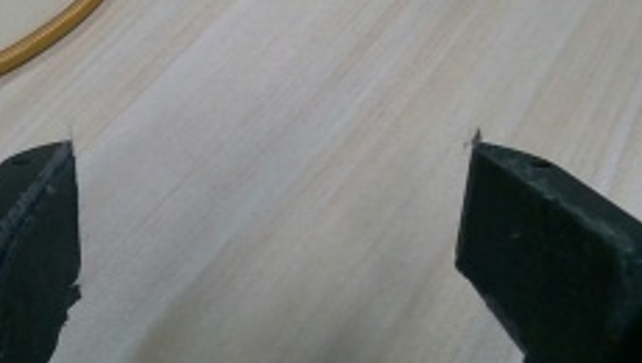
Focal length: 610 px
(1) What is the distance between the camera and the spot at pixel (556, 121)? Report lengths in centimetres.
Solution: About 16.6 centimetres from the camera.
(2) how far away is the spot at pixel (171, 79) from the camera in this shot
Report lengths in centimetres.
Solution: 15.9 centimetres from the camera.
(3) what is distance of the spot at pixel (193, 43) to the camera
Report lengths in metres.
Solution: The spot at pixel (193, 43) sits about 0.165 metres away.
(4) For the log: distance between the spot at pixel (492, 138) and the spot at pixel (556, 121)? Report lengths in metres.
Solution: Estimated: 0.018 metres.
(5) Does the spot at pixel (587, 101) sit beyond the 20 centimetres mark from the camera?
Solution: No
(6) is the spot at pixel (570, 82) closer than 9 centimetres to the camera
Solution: No
